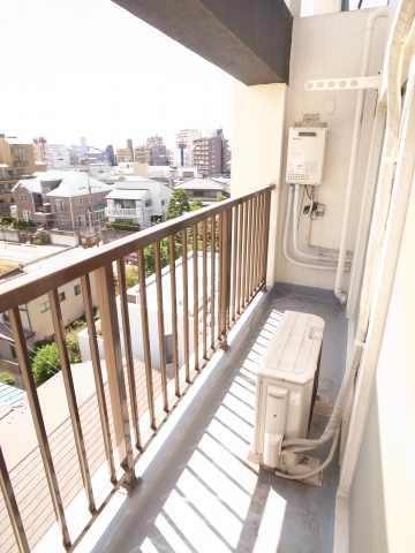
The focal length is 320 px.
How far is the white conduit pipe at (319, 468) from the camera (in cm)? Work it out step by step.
Endpoints: (275, 474), (339, 428)
Actual size ≈ 33.6 cm
Apparent size = √((339 − 275)² + (474 − 428)²) = 79 px
Distance = focal length × actual size / apparent size = 320 × 33.6 / 79 = 136.1 cm
